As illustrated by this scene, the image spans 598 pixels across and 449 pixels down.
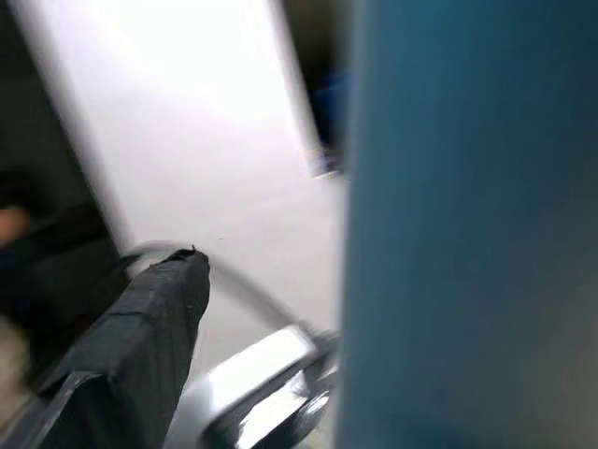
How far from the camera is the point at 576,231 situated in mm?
42

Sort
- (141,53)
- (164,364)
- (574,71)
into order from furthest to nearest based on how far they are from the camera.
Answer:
(141,53), (164,364), (574,71)

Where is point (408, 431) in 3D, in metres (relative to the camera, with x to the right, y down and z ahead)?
(0.016, 0.030, 0.053)

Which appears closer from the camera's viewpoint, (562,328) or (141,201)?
(562,328)

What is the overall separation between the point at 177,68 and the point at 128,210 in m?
0.308

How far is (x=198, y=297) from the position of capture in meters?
0.092

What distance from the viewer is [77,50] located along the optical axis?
744mm

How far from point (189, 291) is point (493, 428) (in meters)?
0.065

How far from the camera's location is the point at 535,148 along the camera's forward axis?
41mm

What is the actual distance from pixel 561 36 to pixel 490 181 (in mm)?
16

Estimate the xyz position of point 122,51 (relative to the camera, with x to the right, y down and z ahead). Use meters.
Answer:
(-0.354, -0.340, 0.753)

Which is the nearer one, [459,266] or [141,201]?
[459,266]

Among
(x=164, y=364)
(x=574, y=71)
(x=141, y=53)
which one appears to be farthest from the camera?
(x=141, y=53)

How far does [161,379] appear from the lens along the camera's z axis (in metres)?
0.071

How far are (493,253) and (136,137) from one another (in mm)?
819

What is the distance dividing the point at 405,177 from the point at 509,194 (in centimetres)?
1.2

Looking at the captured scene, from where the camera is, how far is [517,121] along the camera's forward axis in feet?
0.135

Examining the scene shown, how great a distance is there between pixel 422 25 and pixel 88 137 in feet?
2.775

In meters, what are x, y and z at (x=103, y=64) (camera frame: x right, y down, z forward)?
(-0.392, -0.315, 0.750)

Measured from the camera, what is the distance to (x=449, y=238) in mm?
47

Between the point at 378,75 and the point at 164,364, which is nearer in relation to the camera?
the point at 378,75

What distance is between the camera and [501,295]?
46 mm

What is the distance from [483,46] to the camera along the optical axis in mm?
41
